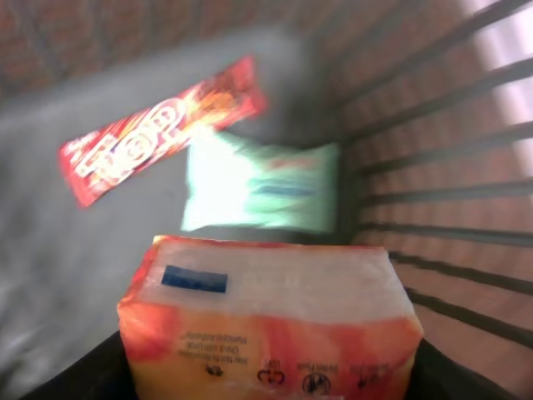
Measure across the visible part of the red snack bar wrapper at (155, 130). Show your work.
Physical size ≈ 18.1 cm
Endpoints: (67, 179), (254, 77)
Size in pixels = sqrt((254 - 67)^2 + (179 - 77)^2) = 213 px
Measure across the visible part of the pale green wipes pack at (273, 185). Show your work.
Physical size ≈ 13.3 cm
Endpoints: (188, 180), (335, 189)
Size in pixels = sqrt((335 - 188)^2 + (189 - 180)^2) = 147 px
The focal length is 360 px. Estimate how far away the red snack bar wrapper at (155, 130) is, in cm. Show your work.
Depth = focal length * physical size / size in pixels = 360 * 18.1 / 213 = 30.6 cm
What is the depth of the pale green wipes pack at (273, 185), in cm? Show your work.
Depth = focal length * physical size / size in pixels = 360 * 13.3 / 147 = 32.6 cm
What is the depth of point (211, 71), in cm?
32.0
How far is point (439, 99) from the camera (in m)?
0.250
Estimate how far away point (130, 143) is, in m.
0.285
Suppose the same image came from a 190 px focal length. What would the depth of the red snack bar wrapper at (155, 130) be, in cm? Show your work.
Depth = focal length * physical size / size in pixels = 190 * 18.1 / 213 = 16.1 cm
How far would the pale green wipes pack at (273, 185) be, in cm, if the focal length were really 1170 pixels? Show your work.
Depth = focal length * physical size / size in pixels = 1170 * 13.3 / 147 = 105.9 cm
